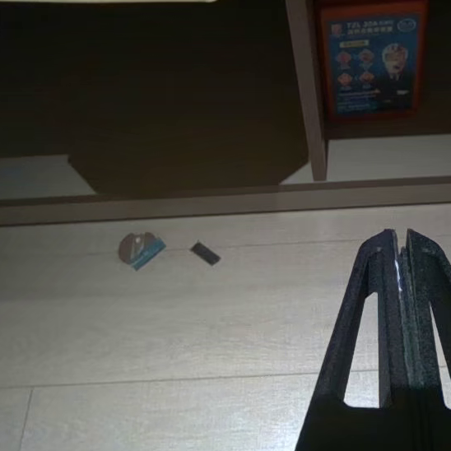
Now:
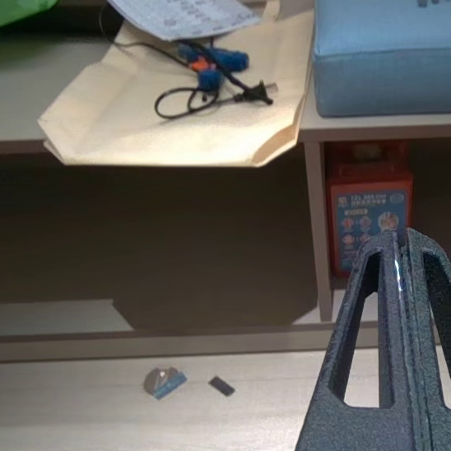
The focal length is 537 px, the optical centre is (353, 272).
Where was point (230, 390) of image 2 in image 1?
[215, 258]
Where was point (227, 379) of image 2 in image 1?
[211, 246]
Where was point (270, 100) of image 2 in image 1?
out of view
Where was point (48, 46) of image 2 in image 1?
out of view
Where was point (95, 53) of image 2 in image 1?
out of view
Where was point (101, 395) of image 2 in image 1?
[73, 266]
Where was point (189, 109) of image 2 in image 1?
out of view
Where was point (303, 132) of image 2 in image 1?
out of view
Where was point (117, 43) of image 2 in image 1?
out of view
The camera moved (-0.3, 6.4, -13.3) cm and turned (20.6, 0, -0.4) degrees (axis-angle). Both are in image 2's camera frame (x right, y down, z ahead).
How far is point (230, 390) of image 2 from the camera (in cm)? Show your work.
In image 1: (215, 258)
Lens distortion: small
With the camera's turn undone = (215, 258) rotated by (-20.6, 0, 0.4) degrees = (206, 457)
Shift in y = 457 - 390 = 67 px
Pixels from centre = 457 - 272 = 185 px
Depth = (focal length * move down - pixels from centre * move ahead) / shift = (537 * 6.4 - 185 * (-13.3)) / 67 = (3436.8 - (-2460.5)) / 67 = 5897.3 / 67 = 88.0 cm
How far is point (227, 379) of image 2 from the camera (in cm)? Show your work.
In image 1: (211, 246)
Lens distortion: small
With the camera's turn undone = (211, 246) rotated by (-20.6, 0, 0.4) degrees = (204, 444)
Shift in y = 444 - 379 = 65 px
Pixels from centre = 444 - 272 = 172 px
Depth = (focal length * move down - pixels from centre * move ahead) / shift = (537 * 6.4 - 172 * (-13.3)) / 65 = (3436.8 - (-2287.6)) / 65 = 5724.4 / 65 = 88.1 cm
